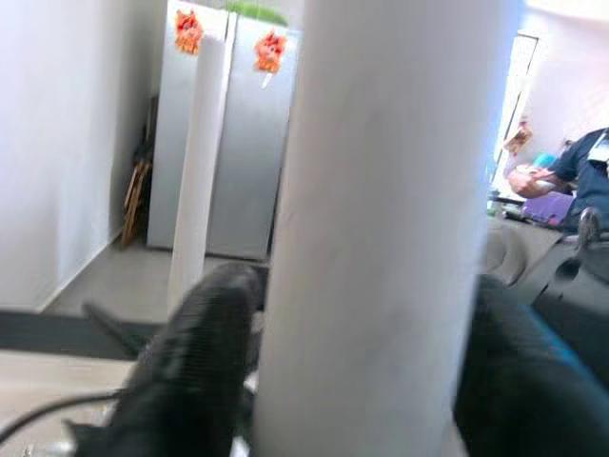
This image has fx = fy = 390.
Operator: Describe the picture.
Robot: A large white cylinder stands close to the camera between blurry dark gripper parts, with another white post, a silver cabinet-like unit with red decorations, and a partly visible person in the room behind.
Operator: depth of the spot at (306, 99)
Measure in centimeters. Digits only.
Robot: 6.2
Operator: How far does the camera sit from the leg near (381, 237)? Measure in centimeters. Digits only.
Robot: 5.8
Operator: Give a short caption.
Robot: White cylinder close up in a bright room
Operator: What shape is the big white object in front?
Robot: It is a long cylinder.
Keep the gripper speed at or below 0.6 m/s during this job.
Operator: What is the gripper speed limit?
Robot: The gripper speed limit is 0.6 m/s.
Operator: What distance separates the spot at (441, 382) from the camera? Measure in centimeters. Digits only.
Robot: 6.3
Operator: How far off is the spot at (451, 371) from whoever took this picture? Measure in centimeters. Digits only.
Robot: 6.5
